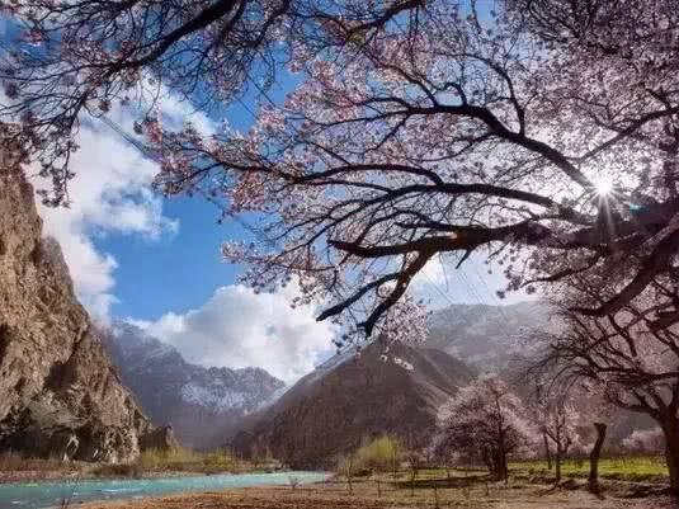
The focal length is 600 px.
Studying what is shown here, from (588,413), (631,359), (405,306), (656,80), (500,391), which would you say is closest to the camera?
(656,80)

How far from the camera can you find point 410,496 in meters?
33.3

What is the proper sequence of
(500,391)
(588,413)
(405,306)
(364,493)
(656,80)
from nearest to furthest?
(656,80)
(405,306)
(588,413)
(364,493)
(500,391)

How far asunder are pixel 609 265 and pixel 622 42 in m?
2.85

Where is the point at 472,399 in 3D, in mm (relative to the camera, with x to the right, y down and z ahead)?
(14573, 15818, 65359)

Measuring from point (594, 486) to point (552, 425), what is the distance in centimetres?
1886

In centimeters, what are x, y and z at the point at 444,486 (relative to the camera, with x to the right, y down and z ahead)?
(788, 1737, 4471)

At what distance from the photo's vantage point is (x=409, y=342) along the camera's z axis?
39.5ft

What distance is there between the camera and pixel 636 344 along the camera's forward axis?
2269 cm

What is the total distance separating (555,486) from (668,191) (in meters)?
32.9

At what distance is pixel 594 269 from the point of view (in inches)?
305

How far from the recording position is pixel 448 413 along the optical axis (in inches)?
2809

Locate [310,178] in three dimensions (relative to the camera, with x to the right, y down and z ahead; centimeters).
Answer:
(-43, -113, 891)

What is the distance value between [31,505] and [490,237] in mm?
46877

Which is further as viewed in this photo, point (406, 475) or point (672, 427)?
point (406, 475)

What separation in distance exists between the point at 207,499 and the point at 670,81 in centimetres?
3430

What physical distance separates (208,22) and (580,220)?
4826 millimetres

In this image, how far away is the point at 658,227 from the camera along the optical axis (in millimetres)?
6520

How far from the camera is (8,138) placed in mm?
6109

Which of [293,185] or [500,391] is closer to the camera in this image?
[293,185]

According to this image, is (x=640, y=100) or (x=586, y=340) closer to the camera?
(x=640, y=100)

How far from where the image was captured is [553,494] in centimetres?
3186

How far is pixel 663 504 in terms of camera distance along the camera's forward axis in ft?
72.5
